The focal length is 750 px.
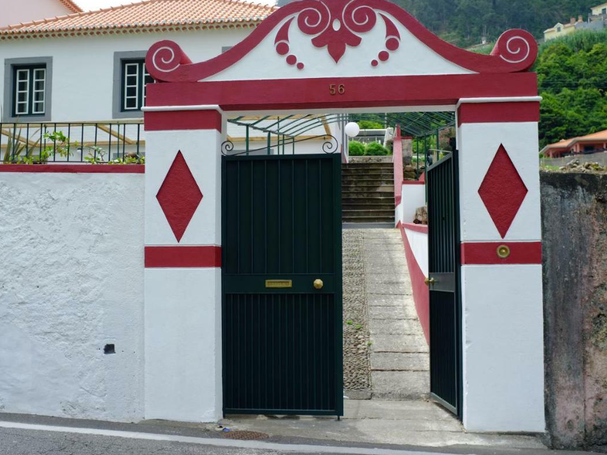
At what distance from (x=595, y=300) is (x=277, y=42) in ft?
12.1

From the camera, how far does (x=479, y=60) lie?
678 centimetres

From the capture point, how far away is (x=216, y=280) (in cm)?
687

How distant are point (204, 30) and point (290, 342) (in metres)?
14.0

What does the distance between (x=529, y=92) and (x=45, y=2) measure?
2230cm

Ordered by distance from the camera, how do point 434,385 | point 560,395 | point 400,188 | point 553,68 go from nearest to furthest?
point 560,395
point 434,385
point 400,188
point 553,68

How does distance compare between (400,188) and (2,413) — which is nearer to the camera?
(2,413)

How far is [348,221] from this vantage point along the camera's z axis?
58.7 ft

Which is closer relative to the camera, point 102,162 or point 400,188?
point 102,162

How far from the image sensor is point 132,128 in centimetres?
1906

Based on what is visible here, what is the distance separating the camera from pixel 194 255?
6856 millimetres

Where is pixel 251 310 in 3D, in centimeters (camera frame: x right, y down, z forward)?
(-49, 78, 701)

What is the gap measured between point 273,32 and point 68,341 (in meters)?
3.46

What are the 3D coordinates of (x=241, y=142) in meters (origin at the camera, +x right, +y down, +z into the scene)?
(-1.53, -2.11, 18.49)

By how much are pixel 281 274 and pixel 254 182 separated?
36.0 inches

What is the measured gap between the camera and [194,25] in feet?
62.7

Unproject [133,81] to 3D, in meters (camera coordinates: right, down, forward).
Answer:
(-4.55, -3.91, 19.94)

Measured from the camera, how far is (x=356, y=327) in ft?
33.1

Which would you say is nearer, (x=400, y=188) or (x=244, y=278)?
(x=244, y=278)

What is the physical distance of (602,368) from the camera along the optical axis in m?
6.60

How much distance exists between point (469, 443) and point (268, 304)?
215cm

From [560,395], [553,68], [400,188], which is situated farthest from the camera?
[553,68]

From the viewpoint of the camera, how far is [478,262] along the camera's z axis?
6.65m
